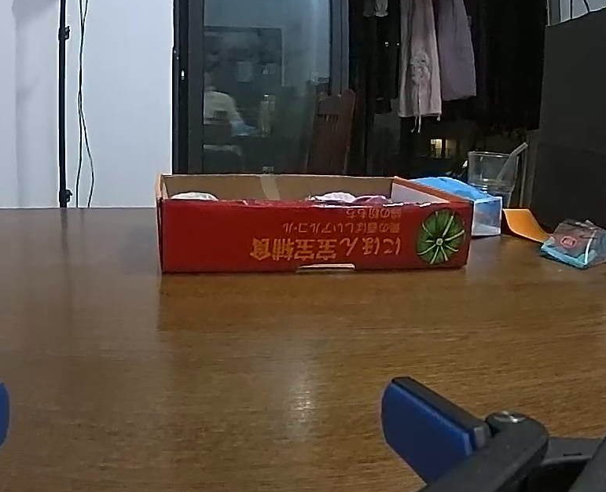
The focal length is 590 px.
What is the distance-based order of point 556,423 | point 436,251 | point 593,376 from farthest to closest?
point 436,251
point 593,376
point 556,423

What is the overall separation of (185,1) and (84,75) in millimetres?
480

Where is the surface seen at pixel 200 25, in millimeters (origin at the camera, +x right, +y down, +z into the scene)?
(-371, -839, 2099)

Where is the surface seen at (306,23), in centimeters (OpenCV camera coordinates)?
(3.7, -88.9, 224.4)

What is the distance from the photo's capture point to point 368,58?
3.549 metres

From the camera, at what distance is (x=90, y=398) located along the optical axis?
0.976 ft

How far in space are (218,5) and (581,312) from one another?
2.016 meters

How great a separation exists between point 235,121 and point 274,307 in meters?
1.914

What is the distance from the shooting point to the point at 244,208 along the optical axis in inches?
21.23

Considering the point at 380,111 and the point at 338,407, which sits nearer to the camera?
the point at 338,407

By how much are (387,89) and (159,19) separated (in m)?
1.971

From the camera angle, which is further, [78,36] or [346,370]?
[78,36]

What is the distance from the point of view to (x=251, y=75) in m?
2.250

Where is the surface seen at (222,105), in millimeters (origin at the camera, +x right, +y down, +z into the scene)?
(-309, -552, 2249)

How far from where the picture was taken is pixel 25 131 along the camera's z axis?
77.15 inches

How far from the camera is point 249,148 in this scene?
91.70 inches

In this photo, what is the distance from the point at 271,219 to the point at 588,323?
30.2cm

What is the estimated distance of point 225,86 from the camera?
2233 mm

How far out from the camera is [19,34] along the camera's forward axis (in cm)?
186.8

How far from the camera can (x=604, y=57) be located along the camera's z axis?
692 mm

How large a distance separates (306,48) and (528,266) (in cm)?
183.8

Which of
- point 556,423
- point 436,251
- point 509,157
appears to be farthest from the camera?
point 509,157

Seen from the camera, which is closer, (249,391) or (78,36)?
(249,391)
